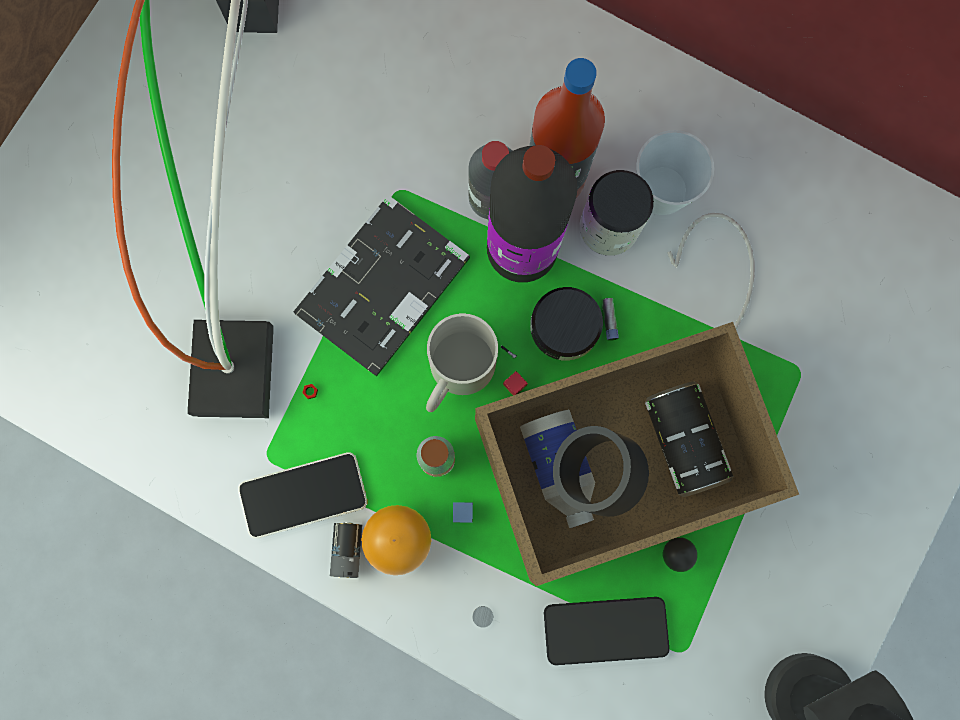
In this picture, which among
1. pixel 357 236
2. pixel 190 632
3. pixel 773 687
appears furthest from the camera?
pixel 190 632

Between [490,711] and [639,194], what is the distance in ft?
4.211

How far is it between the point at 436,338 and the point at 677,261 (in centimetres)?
31.5

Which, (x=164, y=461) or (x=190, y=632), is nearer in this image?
(x=164, y=461)

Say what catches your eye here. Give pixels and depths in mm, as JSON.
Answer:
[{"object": "battery", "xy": [610, 319], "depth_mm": 1262}]

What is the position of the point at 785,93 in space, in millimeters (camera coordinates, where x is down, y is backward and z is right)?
(-346, -1358, 396)

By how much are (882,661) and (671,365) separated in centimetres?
119.9

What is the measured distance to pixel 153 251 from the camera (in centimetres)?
128.5

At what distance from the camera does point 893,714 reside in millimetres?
990

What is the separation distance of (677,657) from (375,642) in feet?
3.374

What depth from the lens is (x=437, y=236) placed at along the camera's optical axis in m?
1.279

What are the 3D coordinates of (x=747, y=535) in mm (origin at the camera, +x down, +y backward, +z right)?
(208, -1238, 316)

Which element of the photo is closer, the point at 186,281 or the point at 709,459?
the point at 709,459

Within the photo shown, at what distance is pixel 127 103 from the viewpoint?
1314mm

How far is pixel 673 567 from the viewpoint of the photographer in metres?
1.201

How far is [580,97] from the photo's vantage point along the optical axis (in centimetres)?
103.1

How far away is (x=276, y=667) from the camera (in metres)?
2.106

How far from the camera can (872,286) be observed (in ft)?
4.225
